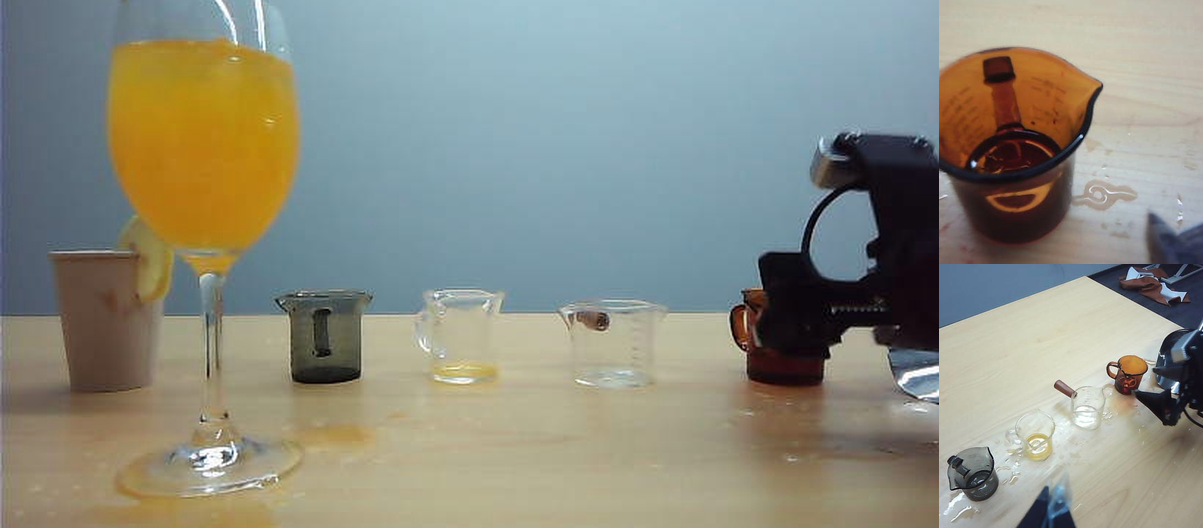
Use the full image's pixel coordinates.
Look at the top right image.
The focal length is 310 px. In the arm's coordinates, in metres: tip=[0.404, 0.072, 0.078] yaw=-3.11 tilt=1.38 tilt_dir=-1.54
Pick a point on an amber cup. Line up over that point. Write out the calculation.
Amber cup: at (1008, 140)
Going straight down, the gripper lands at: (1014, 219)
Gap right in the picture ≈ -0.009 m
Gap up in the picture ≈ 0.053 m
Picture right, in the arm's axes = (cos(yaw), sin(yaw)) = (cos(-3.11), sin(-3.11)) = (-1.000, -0.032)
Picture up, in the arm's axes = (-sin(yaw), cos(yaw)) = (0.032, -1.000)
Move = gap right · picture right + gap up · picture up = -0.009 · (-1.000, -0.032) + 0.053 · (0.032, -1.000) = (0.011, -0.053) m
Target = tip + move = (0.404, 0.072) + (0.011, -0.053) = (0.415, 0.019) m
Distance to move = √(0.011² + (-0.053)²) = 0.054 m
Lined up to begin with (within 0.02 m)? 0.054 ≥ 0.02, so no
